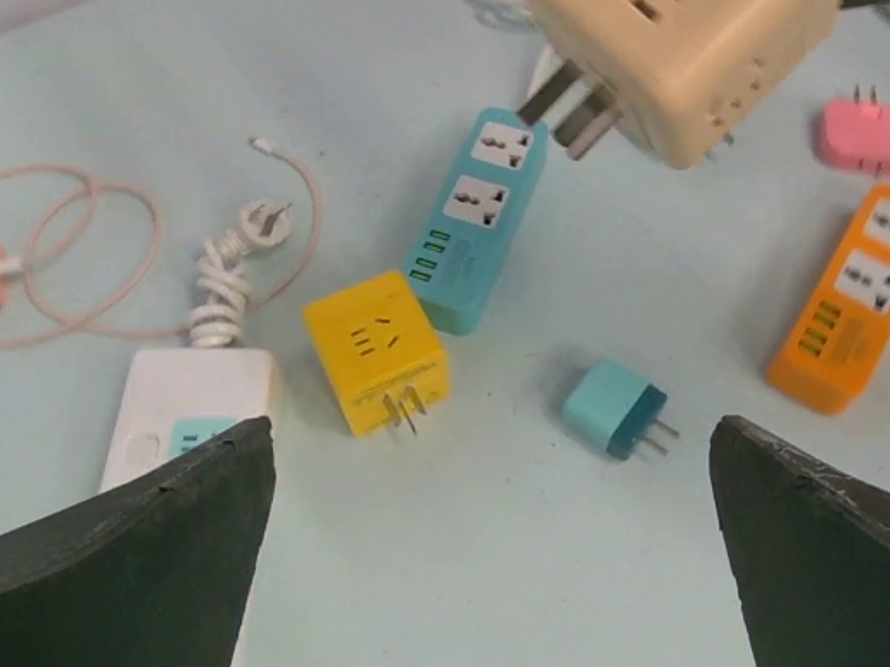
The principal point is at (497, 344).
From the spot where the gripper fingertips meet, where is the yellow cube plug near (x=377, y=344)? I want three numbers in mm, along the camera axes x right, y down, z forward. Answer: (-60, -19, 233)
Where is the white power strip located with respect to the camera? Answer as x, y, z in mm, with axes x right, y down, z forward. Answer: (-164, 23, 400)
